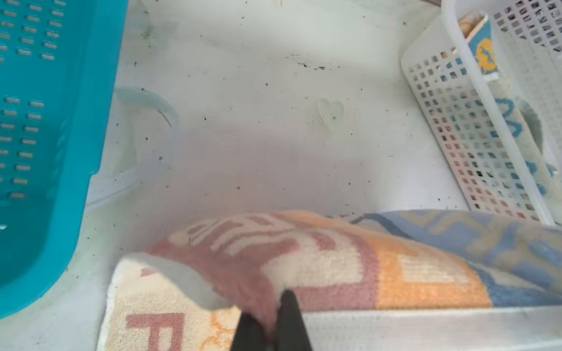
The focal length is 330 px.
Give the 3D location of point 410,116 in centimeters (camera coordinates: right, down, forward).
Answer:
(15.6, -7.0, 40.0)

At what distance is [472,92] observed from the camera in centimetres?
31.4

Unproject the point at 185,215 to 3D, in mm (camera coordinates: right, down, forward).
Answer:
(-82, 30, 284)

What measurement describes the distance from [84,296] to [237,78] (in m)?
0.206

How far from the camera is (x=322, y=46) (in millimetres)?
355

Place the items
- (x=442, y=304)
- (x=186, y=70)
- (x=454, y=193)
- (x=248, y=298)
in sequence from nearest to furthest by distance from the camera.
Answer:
(x=248, y=298)
(x=442, y=304)
(x=186, y=70)
(x=454, y=193)

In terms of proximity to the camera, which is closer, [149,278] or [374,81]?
[149,278]

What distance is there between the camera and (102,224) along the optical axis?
258 mm

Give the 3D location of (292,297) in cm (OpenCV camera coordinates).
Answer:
(0.3, 3.0, 9.6)

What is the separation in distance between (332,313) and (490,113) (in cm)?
27.5

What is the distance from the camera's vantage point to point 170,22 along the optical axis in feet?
0.943

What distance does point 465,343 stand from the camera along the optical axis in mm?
135

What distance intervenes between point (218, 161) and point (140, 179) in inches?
2.62

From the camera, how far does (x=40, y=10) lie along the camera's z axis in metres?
0.241

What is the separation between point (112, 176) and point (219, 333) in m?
0.148

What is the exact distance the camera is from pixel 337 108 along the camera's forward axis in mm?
357

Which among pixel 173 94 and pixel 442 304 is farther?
pixel 173 94

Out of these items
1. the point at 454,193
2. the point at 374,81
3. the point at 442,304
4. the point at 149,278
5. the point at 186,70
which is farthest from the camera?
the point at 454,193

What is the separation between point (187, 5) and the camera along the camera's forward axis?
295 mm

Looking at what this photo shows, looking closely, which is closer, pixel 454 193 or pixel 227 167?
pixel 227 167

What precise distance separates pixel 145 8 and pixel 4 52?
11.1 centimetres

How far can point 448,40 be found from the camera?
309 millimetres

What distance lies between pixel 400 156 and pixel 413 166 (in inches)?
0.78
